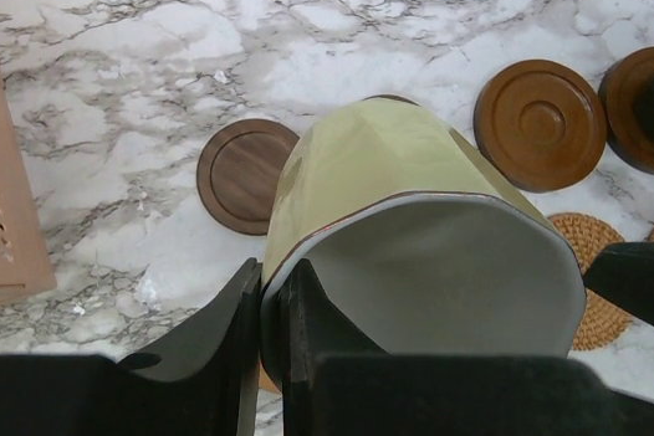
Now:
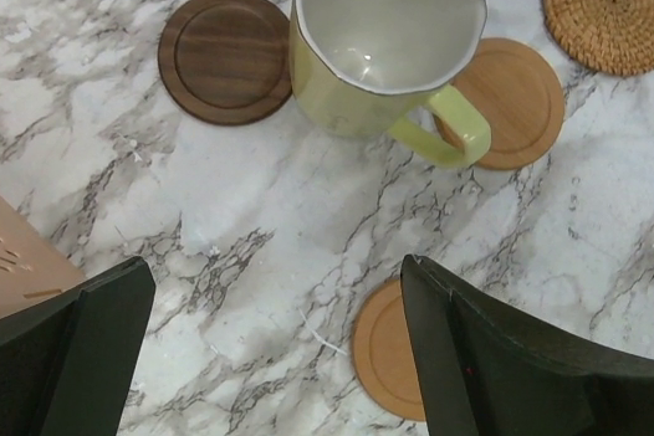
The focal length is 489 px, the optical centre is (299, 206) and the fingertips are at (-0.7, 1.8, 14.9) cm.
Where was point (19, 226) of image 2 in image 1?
[27, 215]
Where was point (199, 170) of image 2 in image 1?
[180, 241]
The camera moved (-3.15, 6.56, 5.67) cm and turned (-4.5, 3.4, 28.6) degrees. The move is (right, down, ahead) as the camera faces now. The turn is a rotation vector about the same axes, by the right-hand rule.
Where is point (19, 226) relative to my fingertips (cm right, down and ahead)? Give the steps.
Same point in image 1: (27, 215)
Lens distortion: small
Corrected for the turn = (27, 215) rotated by (4.5, -3.4, -28.6) degrees = (21, 317)
Shift in y = 317 - 226 = 91 px
Pixels from centre = 317 - 206 = 111 px
Depth = (focal length * move down - pixels from centre * move ahead) / shift = (489 * 6.56 - 111 * 5.67) / 91 = (3207.84 - 629.37) / 91 = 2578.47 / 91 = 28.3 cm
Right of the camera = (x - centre x) * depth / focal length = (19 - 299) * 28.3 / 489 = -16.2 cm
Down from the camera = (y - centre y) * depth / focal length = (226 - 206) * 28.3 / 489 = 1.2 cm
Offset = (right, down, depth) - fingertips = (-16.2, 1.2, 28.3) - (-0.7, 1.8, 14.9) = (-15.5, -0.6, 13.4) cm
Would the fingertips close on that exact spot? no
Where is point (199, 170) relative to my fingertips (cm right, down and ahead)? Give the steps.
Same point in image 1: (180, 241)
Lens distortion: small
Corrected for the turn = (180, 241) rotated by (4.5, -3.4, -28.6) degrees = (173, 265)
Shift in y = 265 - 170 = 95 px
Pixels from centre = 265 - 206 = 59 px
Depth = (focal length * move down - pixels from centre * move ahead) / shift = (489 * 6.56 - 59 * 5.67) / 95 = (3207.84 - 334.53) / 95 = 2873.31 / 95 = 30.2 cm
Right of the camera = (x - centre x) * depth / focal length = (199 - 299) * 30.2 / 489 = -6.2 cm
Down from the camera = (y - centre y) * depth / focal length = (170 - 206) * 30.2 / 489 = -2.2 cm
Offset = (right, down, depth) - fingertips = (-6.2, -2.2, 30.2) - (-0.7, 1.8, 14.9) = (-5.5, -4.0, 15.3) cm
Would the fingertips close on that exact spot? no
